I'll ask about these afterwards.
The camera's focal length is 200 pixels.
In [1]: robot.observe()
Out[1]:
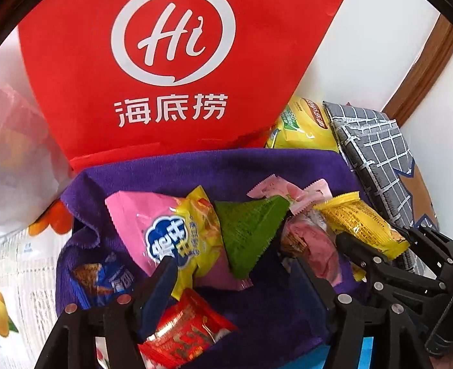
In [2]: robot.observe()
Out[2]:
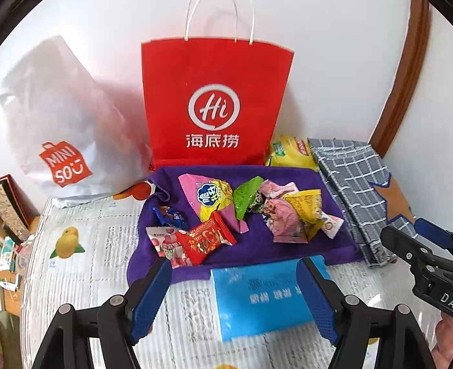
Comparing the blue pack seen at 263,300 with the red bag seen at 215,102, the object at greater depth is the red bag.
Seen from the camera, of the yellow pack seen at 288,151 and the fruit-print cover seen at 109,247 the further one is the yellow pack.
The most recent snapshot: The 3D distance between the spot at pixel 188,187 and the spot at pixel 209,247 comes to 4 inches.
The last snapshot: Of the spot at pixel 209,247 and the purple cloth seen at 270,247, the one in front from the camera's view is the spot at pixel 209,247.
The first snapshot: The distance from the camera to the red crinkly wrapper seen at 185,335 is 4 inches.
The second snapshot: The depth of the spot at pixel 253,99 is 12 inches.
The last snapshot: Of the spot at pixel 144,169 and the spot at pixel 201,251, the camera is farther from the spot at pixel 144,169.
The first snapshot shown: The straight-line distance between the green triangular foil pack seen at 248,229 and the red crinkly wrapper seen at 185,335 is 3 inches.
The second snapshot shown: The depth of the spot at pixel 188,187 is 12 inches.
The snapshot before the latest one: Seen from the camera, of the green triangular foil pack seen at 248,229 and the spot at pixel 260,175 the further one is the spot at pixel 260,175.
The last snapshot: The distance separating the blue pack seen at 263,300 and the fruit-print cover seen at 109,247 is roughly 10 inches.
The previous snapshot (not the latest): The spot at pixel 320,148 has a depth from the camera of 10 inches.
